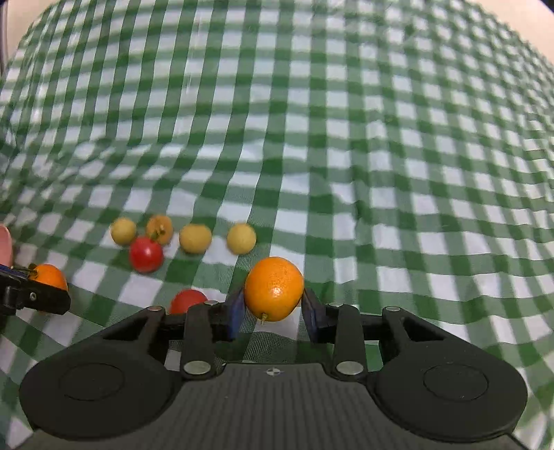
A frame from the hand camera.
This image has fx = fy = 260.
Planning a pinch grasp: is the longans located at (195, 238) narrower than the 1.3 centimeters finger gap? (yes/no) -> no
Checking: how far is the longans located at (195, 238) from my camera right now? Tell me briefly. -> The camera is separated from the longans located at (195, 238) by 21.6 centimeters.
